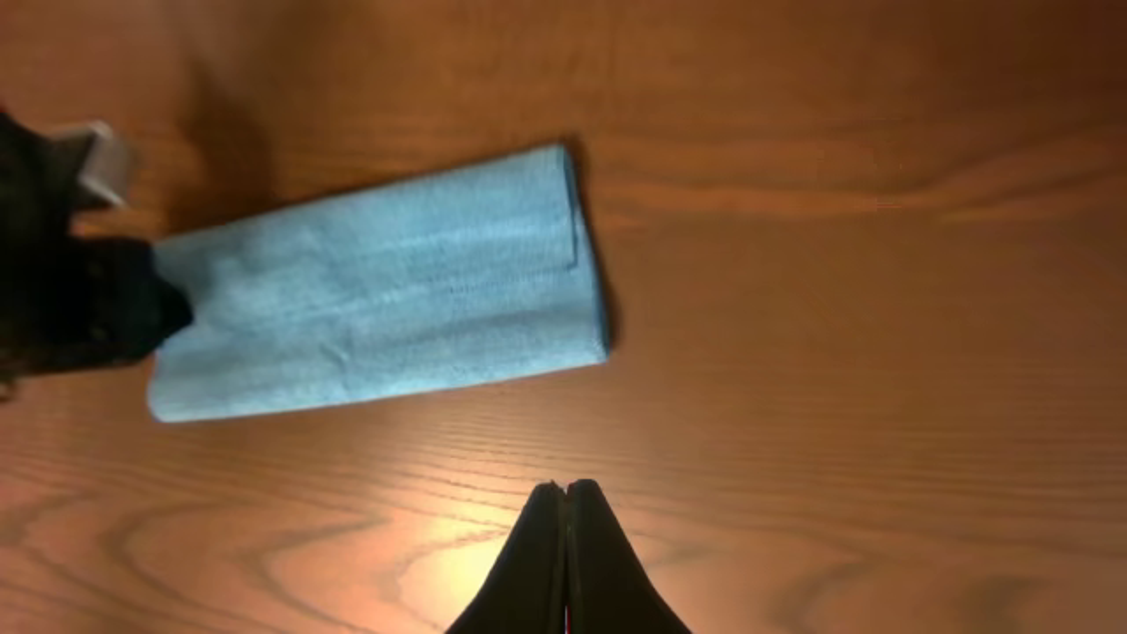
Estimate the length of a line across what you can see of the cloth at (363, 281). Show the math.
True span: about 12.4 cm
Opposite edges: (348, 195), (384, 396)
Apparent span = sqrt((384 - 348)^2 + (396 - 195)^2) = 204 px
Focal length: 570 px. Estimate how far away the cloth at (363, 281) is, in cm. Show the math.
Depth = focal length * true span / apparent span = 570 * 12.4 / 204 = 34.6 cm
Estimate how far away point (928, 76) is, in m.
0.296
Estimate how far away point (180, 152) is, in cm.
38.9
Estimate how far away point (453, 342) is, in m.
0.348
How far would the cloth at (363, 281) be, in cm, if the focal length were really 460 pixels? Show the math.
Depth = focal length * true span / apparent span = 460 * 12.4 / 204 = 28.0 cm
